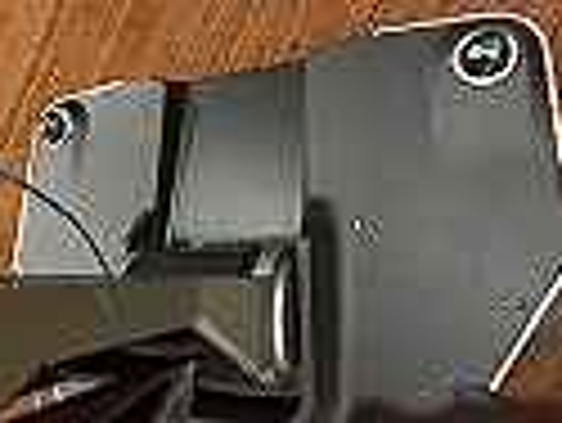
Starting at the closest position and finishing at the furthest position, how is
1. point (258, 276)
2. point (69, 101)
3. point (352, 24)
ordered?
point (258, 276)
point (69, 101)
point (352, 24)

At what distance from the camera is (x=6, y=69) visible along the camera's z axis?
970 mm

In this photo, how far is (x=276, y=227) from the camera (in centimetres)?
46.6

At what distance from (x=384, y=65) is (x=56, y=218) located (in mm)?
456

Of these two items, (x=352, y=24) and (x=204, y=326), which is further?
(x=352, y=24)

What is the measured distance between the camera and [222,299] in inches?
11.10

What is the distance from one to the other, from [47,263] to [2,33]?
77.7 cm

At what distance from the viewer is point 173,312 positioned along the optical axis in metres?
0.233

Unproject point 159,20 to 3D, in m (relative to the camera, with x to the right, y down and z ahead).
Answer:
(-0.254, -0.401, 0.835)

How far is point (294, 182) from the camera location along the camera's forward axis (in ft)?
1.550

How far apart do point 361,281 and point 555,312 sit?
163 millimetres

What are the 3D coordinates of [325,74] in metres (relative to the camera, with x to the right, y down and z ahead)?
(0.049, -0.151, 0.452)

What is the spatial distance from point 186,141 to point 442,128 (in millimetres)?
311

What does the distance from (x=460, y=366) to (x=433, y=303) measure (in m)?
0.057

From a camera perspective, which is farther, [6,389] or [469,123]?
[469,123]

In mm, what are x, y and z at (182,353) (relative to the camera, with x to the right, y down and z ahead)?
(-70, 100, 282)

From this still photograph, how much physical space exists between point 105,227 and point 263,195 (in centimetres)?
20.7

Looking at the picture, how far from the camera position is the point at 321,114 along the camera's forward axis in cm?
44.4

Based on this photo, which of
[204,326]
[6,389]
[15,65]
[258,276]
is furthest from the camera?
[15,65]

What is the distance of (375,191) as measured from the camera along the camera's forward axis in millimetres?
413

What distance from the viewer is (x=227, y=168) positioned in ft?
1.669

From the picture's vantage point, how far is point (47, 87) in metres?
0.935
